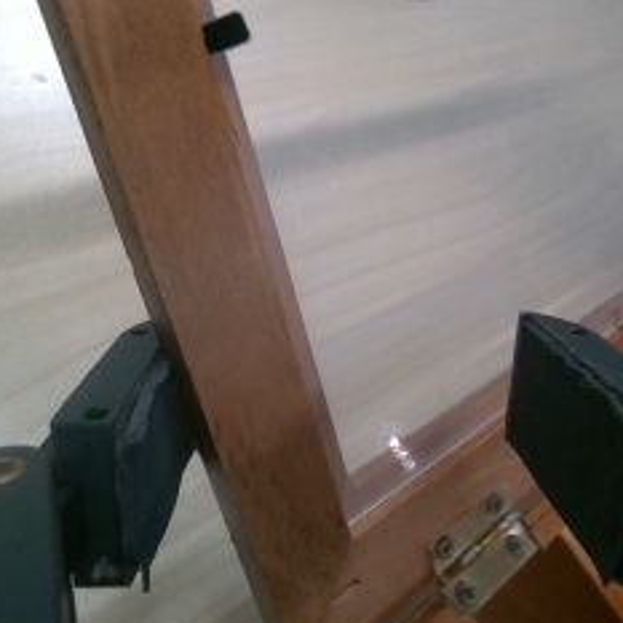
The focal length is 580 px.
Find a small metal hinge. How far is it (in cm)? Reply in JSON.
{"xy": [485, 546], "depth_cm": 9.7}
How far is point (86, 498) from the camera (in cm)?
6.5
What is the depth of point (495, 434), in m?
0.105
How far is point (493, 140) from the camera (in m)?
0.279
